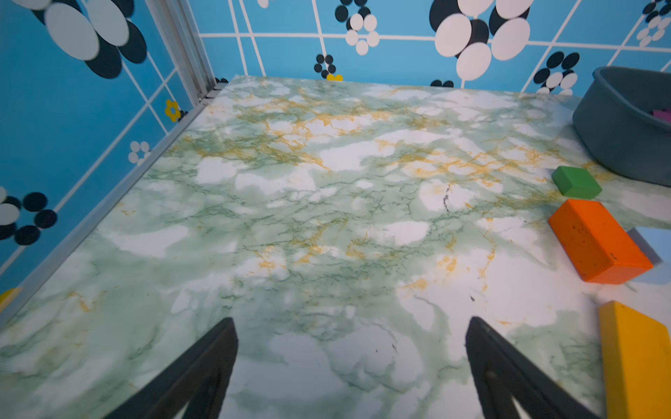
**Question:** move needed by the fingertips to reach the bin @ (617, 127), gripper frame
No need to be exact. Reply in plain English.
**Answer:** 12 inches right, 1 inch up and 8 inches forward from the fingertips.

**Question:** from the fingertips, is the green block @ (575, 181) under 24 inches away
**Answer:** yep

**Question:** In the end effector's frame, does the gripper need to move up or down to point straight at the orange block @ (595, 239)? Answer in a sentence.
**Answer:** In the gripper's frame, pointing straight at the orange block @ (595, 239) requires the gripper to move down.

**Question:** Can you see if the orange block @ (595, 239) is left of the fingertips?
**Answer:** nope

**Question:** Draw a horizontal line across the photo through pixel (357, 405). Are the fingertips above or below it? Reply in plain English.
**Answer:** The fingertips appear above pixel (357, 405) in the photo.

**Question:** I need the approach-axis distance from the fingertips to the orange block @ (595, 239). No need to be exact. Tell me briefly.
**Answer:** Around 3 inches forward.

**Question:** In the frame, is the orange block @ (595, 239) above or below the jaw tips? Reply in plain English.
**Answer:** In the frame, the orange block @ (595, 239) is above the jaw tips.

